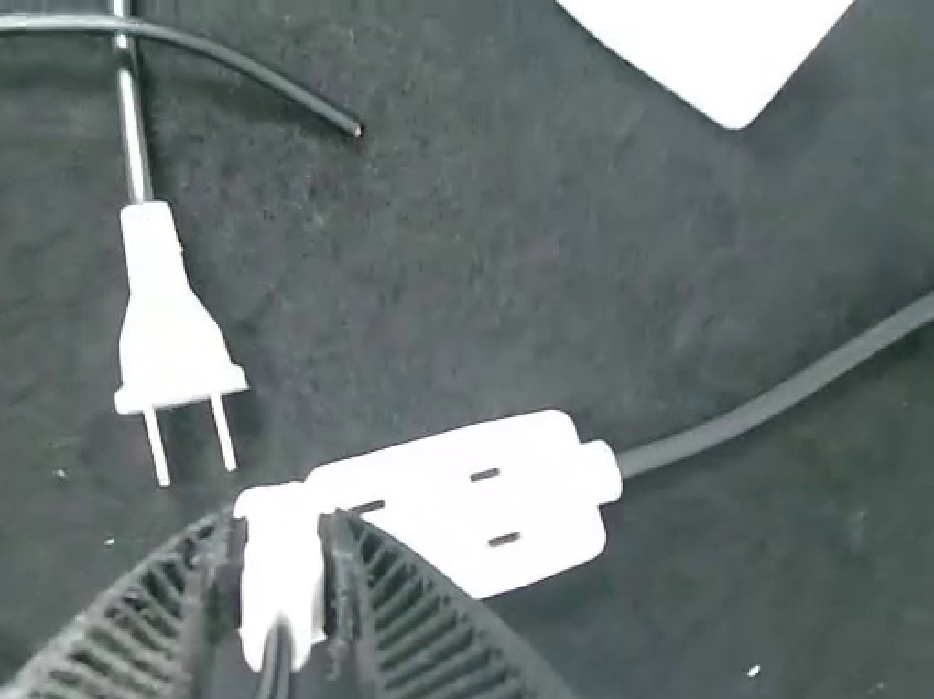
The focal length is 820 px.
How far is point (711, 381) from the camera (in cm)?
16.2
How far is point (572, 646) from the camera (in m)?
0.157
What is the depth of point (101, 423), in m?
0.157
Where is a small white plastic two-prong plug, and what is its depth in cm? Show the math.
Position in the image: (174, 357)
Edges: (119, 342), (225, 345)
Size in pixels = √((225 − 119)² + (345 − 342)²) = 106 px
Actual size ≈ 2.0 cm
Depth = focal length × actual size / size in pixels = 820 × 2.0 / 106 = 15.5 cm
